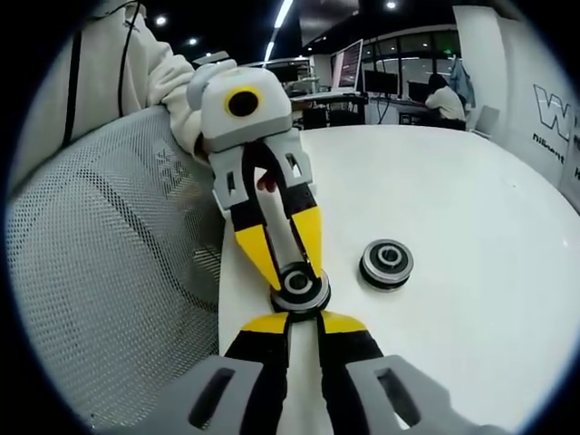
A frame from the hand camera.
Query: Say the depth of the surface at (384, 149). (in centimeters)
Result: 37.3
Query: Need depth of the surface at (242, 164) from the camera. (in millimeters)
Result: 154
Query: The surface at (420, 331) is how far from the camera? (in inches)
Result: 3.9
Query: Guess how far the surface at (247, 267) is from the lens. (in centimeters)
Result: 16.9
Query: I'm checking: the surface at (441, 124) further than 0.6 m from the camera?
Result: Yes.
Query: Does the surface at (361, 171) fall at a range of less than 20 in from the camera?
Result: Yes.
